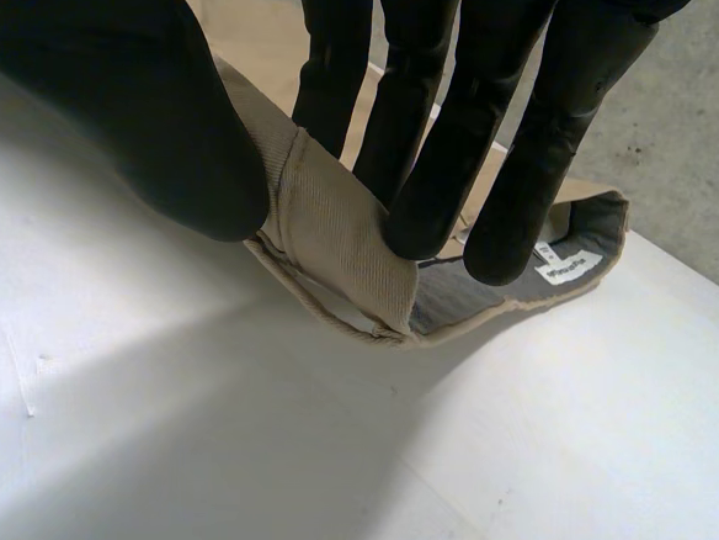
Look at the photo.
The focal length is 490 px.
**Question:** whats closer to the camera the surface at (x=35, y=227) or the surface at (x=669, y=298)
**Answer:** The surface at (x=35, y=227).

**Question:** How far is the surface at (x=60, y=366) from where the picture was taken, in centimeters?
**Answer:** Approximately 19.6 cm.

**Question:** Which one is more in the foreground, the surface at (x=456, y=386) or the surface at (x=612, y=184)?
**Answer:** The surface at (x=456, y=386).

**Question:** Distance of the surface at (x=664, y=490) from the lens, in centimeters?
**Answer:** Approximately 26.4 cm.

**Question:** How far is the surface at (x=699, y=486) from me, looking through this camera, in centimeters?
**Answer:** Approximately 27.6 cm.

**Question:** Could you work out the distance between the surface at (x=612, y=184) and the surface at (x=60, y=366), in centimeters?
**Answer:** Approximately 59.9 cm.

